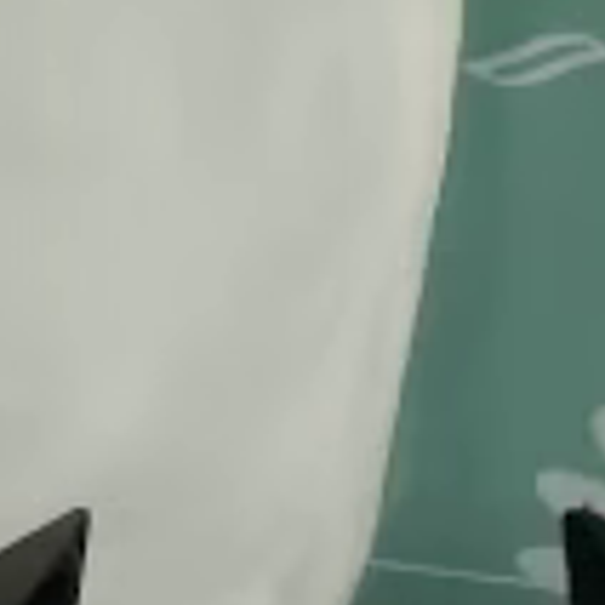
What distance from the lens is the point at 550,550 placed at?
267 mm

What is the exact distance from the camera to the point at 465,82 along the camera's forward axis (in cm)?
22.5

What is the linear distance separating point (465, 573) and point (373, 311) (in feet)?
0.211

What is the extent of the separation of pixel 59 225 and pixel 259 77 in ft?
0.193

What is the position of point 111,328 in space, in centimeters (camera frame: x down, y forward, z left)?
(0.5, 27.9, 4.1)

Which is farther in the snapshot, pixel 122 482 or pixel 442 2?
pixel 122 482

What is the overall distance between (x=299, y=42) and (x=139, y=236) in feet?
0.186

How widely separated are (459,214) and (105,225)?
75 millimetres

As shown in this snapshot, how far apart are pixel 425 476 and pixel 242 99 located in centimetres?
8.6

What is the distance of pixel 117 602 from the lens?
1.041 feet

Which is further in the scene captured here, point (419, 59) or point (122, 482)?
point (122, 482)

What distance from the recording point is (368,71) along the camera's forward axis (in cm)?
23.0

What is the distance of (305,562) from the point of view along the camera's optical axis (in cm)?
29.1

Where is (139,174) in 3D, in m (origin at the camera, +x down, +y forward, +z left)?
(-0.025, 0.258, 0.032)

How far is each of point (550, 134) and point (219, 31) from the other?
63mm

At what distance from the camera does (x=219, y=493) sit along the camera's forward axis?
290 mm

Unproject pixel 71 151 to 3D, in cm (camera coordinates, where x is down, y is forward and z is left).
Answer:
(-3.0, 26.1, 4.6)

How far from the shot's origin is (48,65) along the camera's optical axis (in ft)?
0.831

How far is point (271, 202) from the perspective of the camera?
251mm

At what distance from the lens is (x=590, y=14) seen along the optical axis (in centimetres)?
21.1

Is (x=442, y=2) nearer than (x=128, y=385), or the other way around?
(x=442, y=2)
